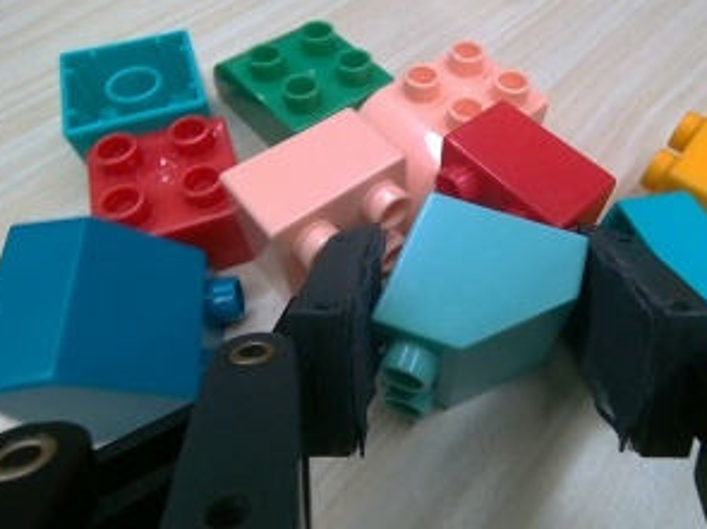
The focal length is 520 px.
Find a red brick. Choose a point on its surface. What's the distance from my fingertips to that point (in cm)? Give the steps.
Where the fingertips would meet: pixel (481, 271), depth ≈ 11.2 cm
Red brick: pixel (523, 166), depth ≈ 11.3 cm
Ahead = object depth - fingertip depth = 11.3 - 11.2 = 0.1 cm
Right of the fingertips ≈ 0.9 cm
Down from the fingertips ≈ -2.3 cm
Straight-line distance = sqrt(ahead^2 + right^2 + down^2) = sqrt(0.1^2 + 0.9^2 + (-2.3)^2) = 2.5 cm
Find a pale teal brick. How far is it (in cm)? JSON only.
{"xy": [478, 295], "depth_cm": 8.2}
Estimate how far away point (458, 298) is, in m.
0.082
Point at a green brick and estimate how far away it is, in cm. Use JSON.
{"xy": [305, 75], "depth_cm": 13.3}
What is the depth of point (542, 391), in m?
0.111
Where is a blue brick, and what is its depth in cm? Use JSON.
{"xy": [87, 307], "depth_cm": 8.1}
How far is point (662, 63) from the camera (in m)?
0.178
